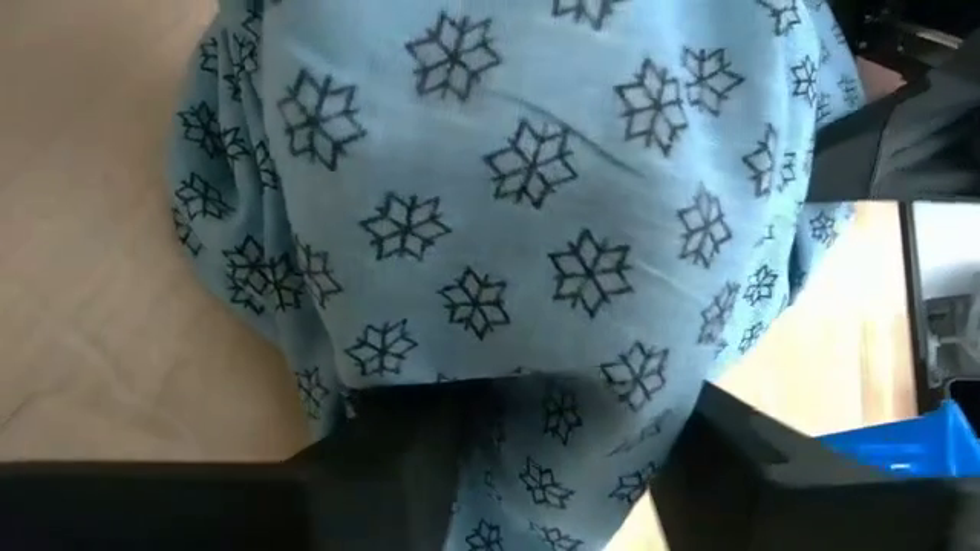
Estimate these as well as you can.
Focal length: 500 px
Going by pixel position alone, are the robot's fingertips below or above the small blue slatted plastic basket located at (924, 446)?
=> Above
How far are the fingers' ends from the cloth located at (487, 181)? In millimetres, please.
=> 55mm
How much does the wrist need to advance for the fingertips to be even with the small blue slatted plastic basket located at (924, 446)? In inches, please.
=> 2.3in
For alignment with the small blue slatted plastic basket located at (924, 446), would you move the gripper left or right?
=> Right
